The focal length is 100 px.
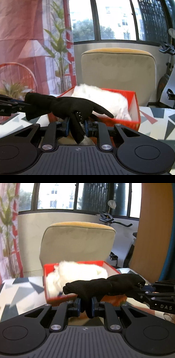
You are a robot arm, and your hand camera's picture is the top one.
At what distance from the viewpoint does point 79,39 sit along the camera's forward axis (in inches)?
73.04

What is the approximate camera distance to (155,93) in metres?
1.530

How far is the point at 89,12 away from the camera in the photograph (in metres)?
1.604

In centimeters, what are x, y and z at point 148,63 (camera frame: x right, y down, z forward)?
(30.2, -12.3, 41.7)

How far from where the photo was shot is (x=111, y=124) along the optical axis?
25.1cm

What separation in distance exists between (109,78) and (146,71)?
0.206 metres

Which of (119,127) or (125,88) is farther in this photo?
(125,88)

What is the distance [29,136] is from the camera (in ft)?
0.193

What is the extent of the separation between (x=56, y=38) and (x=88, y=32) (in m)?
1.219

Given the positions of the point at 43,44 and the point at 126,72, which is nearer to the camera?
the point at 126,72

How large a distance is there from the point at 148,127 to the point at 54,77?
0.758 m

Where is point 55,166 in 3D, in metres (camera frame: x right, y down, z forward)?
(-0.015, 0.039, 0.037)

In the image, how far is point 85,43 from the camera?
70.46 inches

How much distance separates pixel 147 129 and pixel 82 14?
2130mm

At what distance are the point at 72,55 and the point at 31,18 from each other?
22.47 inches

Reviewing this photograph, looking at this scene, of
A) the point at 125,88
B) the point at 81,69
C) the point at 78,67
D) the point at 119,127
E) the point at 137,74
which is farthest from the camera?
the point at 78,67

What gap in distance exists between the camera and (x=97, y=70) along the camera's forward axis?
1.776 feet

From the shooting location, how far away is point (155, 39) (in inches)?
56.19

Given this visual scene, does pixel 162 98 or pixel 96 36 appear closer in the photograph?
pixel 162 98

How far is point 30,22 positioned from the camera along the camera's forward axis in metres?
0.509

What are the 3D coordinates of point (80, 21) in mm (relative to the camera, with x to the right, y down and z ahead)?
(-97, -1346, 1716)

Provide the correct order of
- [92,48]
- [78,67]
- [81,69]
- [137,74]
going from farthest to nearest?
1. [78,67]
2. [92,48]
3. [81,69]
4. [137,74]

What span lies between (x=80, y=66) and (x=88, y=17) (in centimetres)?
103.9
